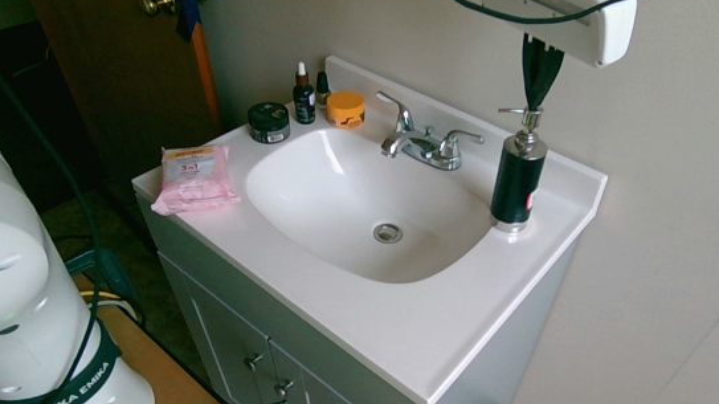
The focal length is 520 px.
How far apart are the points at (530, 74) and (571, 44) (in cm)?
8.5
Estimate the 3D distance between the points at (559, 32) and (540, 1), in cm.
4.0
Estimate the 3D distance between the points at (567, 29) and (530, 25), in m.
0.06
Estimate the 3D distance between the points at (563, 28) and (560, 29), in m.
0.004
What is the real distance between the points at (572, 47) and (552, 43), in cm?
3.5
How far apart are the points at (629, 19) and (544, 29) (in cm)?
9.4
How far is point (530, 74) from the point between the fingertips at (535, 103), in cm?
4.4
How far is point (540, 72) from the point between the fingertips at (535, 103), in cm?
5.5
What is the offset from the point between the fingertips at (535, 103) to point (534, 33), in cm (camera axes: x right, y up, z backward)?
-2.0, 6.2, 6.8
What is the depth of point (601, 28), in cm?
51.8
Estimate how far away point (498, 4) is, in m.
0.62
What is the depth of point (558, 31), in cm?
56.8
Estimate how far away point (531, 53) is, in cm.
62.6
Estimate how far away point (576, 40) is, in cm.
55.3
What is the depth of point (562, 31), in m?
0.56
